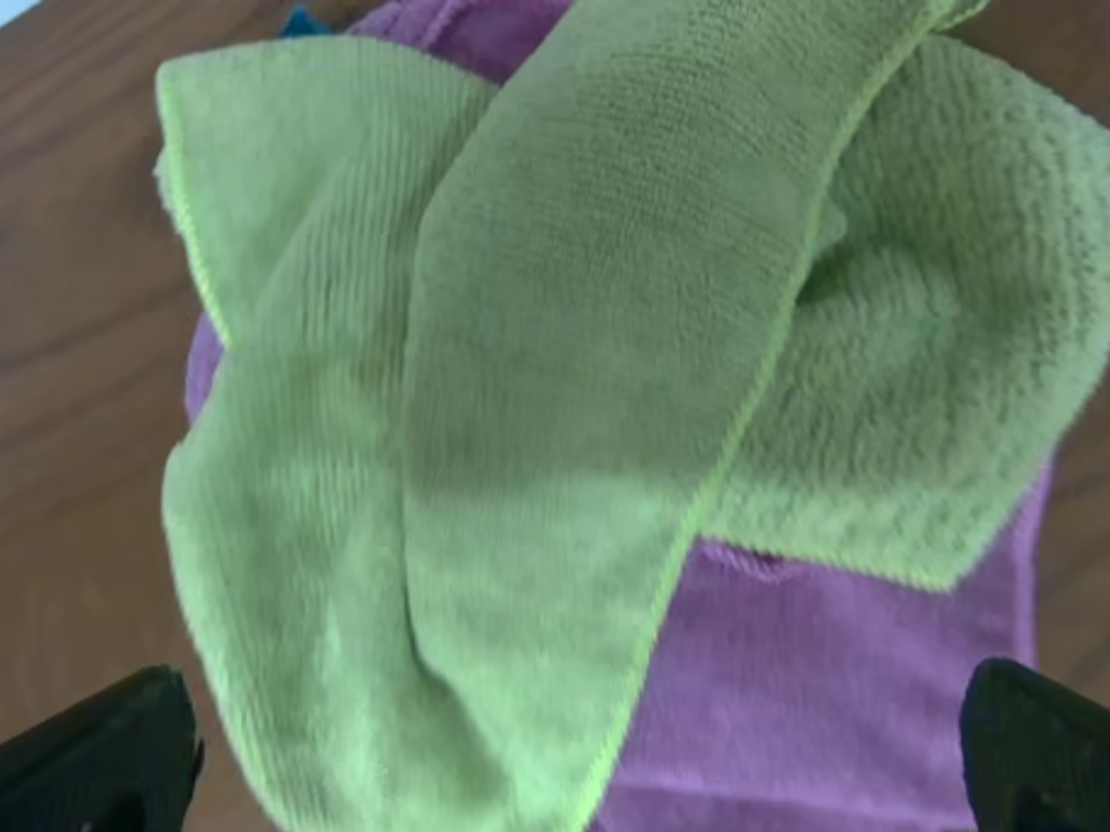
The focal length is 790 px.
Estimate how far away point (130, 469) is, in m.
0.232
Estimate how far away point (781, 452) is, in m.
0.146
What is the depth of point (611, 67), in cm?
15.0
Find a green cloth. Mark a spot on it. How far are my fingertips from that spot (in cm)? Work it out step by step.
Where the fingertips would meet: at (561, 726), depth ≈ 9.5 cm
Green cloth: at (686, 291), depth ≈ 14.2 cm
Ahead = object depth − fingertip depth = 14.2 − 9.5 = 4.7 cm
Right of the fingertips ≈ 2.2 cm
Down from the fingertips ≈ -6.1 cm
Total distance = √(ahead² + right² + down²) = √(4.7² + 2.2² + (-6.1)²) = 8.0 cm
